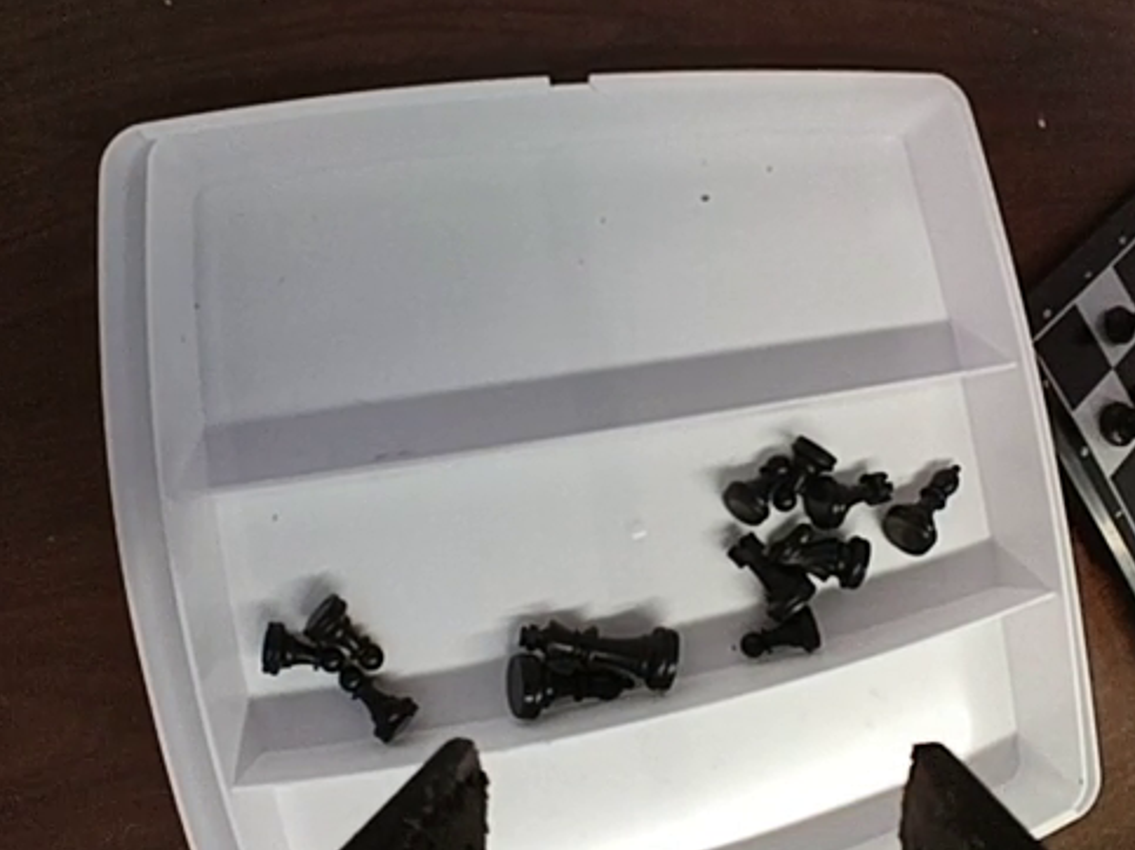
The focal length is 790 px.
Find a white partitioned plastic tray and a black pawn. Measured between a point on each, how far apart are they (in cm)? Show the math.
White partitioned plastic tray: at (450, 346), depth ≈ 23.4 cm
Black pawn: at (800, 632), depth ≈ 23.8 cm
Offset across the image ≈ 14.0 cm
Depth offset = 23.8 - 23.4 = 0.4 cm
Total distance = sqrt(offset across the image^2 + depth offset^2) = sqrt(14.0^2 + 0.4^2) = 14.0 cm
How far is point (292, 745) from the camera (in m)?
0.191
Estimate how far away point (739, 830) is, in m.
0.232
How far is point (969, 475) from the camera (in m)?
0.277
